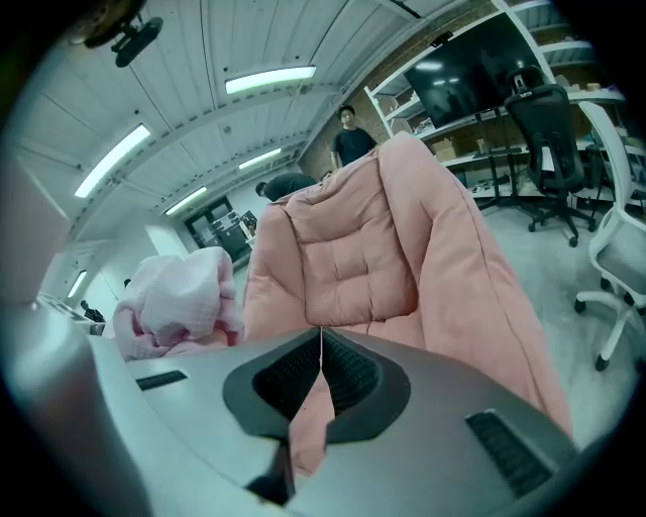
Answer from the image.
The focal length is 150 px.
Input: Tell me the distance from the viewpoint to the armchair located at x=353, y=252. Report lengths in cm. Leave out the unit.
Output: 46.4
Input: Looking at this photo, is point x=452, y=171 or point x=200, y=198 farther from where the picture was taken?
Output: point x=200, y=198
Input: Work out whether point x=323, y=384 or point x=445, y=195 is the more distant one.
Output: point x=323, y=384
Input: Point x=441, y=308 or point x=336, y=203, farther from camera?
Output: point x=336, y=203
